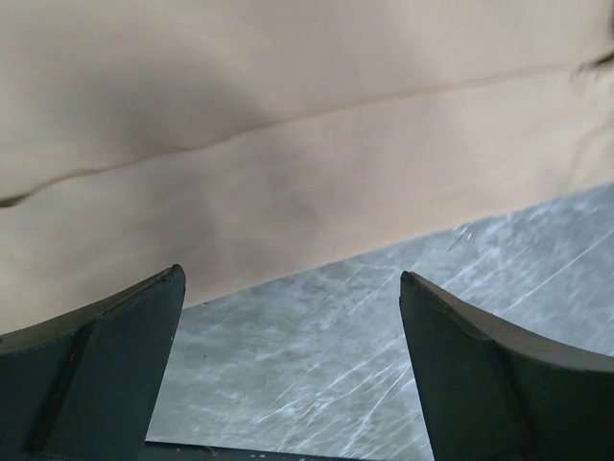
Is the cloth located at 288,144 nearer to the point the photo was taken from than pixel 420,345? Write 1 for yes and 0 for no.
0
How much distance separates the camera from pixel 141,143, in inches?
6.5 inches
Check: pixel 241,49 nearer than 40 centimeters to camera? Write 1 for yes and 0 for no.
1
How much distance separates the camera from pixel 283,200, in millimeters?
210 millimeters
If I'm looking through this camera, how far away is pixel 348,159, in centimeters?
21.4 centimeters
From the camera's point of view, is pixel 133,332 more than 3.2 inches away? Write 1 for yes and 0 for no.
1
